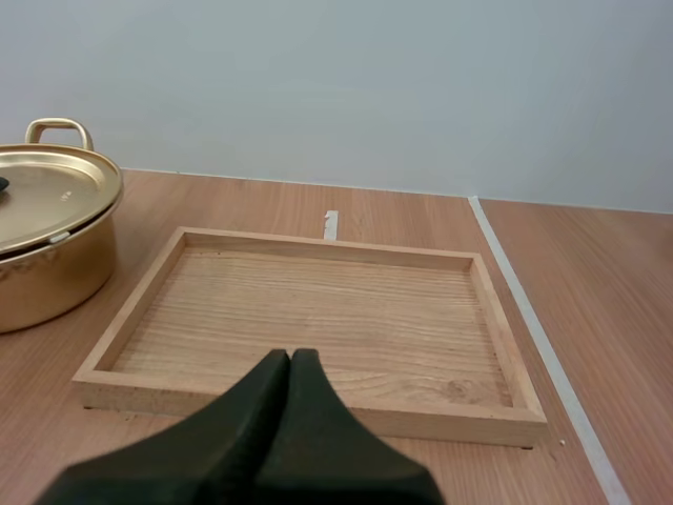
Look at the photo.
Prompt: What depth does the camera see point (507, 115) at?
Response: Approx. 42.9 cm

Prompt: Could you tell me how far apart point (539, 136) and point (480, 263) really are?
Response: Approx. 20.0 cm

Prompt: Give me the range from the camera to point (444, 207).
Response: Approx. 46.1 cm

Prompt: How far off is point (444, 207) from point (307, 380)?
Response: Approx. 39.6 cm

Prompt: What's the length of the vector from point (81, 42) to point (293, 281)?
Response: Approx. 33.0 cm

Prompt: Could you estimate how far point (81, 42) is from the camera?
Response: Approx. 40.2 cm

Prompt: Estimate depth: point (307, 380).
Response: Approx. 9.6 cm

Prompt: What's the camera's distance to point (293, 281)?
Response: Approx. 32.4 cm

